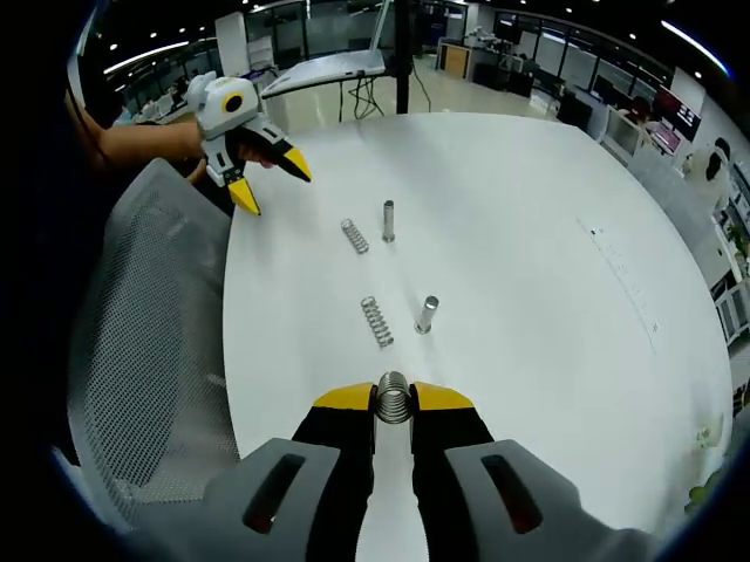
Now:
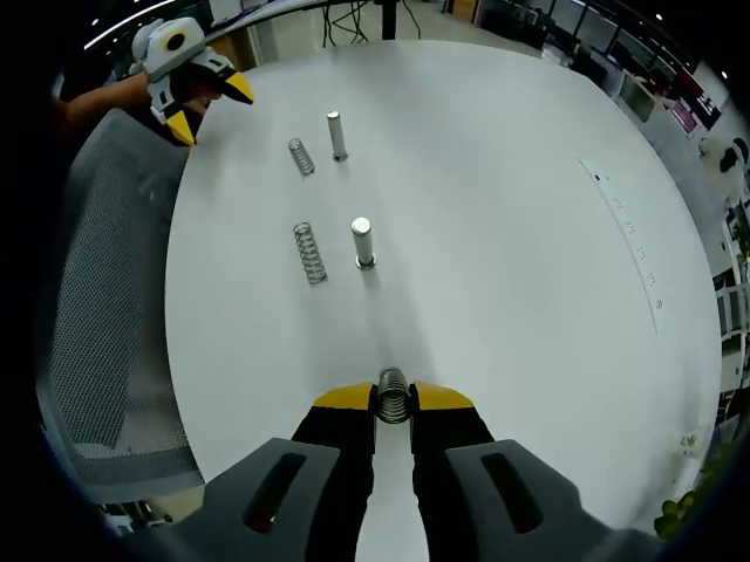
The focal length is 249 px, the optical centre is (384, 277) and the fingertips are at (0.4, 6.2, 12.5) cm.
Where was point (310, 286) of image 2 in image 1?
[380, 348]
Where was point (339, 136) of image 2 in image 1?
[390, 221]
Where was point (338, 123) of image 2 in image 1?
[390, 210]
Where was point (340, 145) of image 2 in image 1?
[390, 228]
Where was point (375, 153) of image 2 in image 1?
[413, 231]
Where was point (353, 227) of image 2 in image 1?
[425, 305]
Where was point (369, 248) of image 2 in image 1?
[429, 318]
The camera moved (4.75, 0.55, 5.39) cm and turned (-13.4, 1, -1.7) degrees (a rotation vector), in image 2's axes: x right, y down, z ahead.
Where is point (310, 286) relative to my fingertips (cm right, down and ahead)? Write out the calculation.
In image 1: (380, 348)
Lens distortion: small
With the camera's turn undone = (380, 348) rotated by (13.4, -1, 1.7) degrees = (375, 288)
Shift in x = 375 - 310 = 65 px
Pixels from centre = 375 - 384 = -9 px
Depth = (focal length * move right - pixels from centre * move ahead) / shift = (249 * 4.75 - (-9) * 5.39) / 65 = (1182.75 - (-48.51)) / 65 = 1231.26 / 65 = 18.9 cm
Right of the camera = (x - centre x) * depth / focal length = (310 - 384) * 18.9 / 249 = -5.6 cm
Down from the camera = (y - centre y) * depth / focal length = (286 - 277) * 18.9 / 249 = 0.7 cm
Offset = (right, down, depth) - fingertips = (-5.6, 0.7, 18.9) - (0.4, 6.2, 12.5) = (-6.0, -5.5, 6.4) cm
Is that point where the fingertips would close? no
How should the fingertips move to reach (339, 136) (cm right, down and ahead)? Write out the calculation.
In image 1: (390, 221)
Lens distortion: too large to triangulate
Estimated depth ≈ 20.4 cm
Right of the camera ≈ -4.2 cm
Down from the camera ≈ -13.2 cm
Offset = (right, down, depth) - fingertips = (-4.2, -13.2, 20.4) - (0.4, 6.2, 12.5) = (-4.6, -19.4, 7.9) cm
Is that point where the fingertips would close? no
